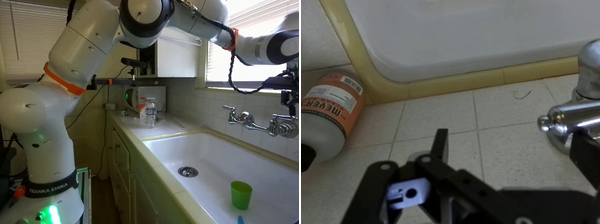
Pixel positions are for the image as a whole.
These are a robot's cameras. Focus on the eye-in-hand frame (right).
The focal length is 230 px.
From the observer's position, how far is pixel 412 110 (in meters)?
0.34

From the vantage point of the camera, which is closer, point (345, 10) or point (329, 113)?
point (329, 113)

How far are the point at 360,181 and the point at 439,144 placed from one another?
166mm

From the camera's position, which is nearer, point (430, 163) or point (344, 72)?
point (430, 163)

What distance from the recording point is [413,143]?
0.949ft

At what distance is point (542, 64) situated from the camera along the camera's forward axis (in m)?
0.34

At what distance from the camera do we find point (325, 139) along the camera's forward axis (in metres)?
0.26

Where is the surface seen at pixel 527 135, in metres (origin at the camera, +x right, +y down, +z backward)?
(0.090, 0.027, -0.261)

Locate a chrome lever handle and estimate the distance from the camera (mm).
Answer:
(599, 112), 135 mm

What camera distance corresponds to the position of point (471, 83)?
35.7cm

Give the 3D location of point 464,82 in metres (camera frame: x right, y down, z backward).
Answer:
(0.022, -0.047, -0.359)

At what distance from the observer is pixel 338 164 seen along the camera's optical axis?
0.939 feet

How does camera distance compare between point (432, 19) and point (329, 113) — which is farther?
point (432, 19)

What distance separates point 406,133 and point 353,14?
0.17 meters

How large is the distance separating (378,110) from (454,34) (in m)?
0.16

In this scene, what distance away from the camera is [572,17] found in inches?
13.09

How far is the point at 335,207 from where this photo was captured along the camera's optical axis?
0.786ft

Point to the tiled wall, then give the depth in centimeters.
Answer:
[438, 113], 32.7 centimeters

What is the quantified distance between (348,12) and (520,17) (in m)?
0.24
